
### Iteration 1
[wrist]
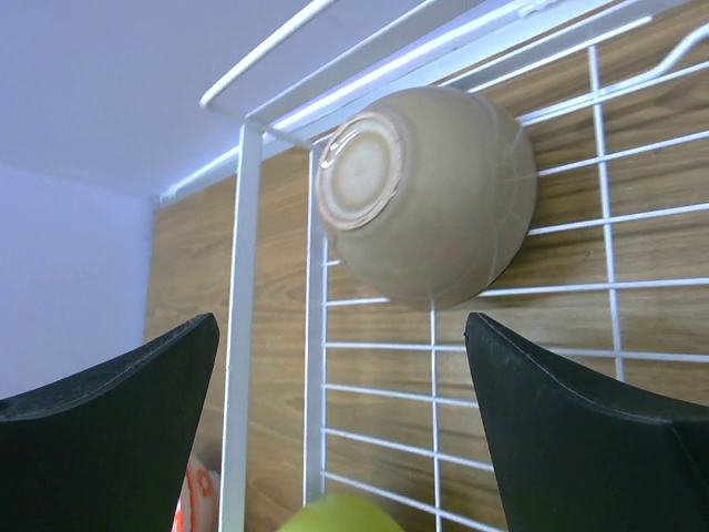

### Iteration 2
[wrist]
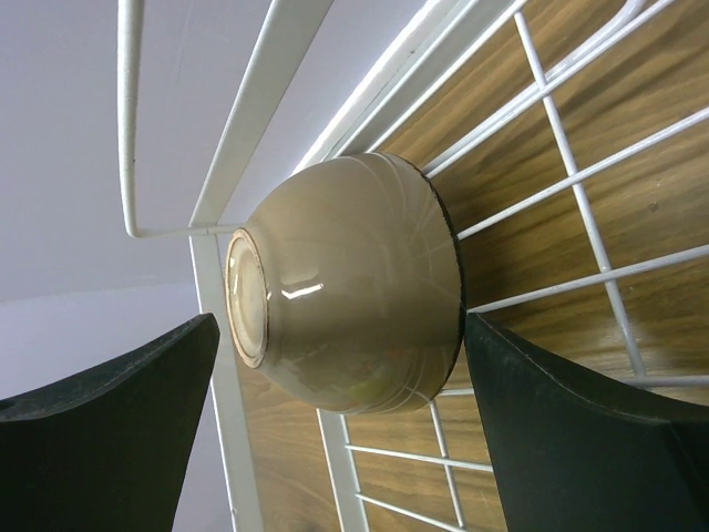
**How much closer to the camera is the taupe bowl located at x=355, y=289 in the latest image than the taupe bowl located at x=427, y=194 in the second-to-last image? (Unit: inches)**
1.9 inches.

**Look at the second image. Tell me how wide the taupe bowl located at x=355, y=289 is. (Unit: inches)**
About 3.3 inches.

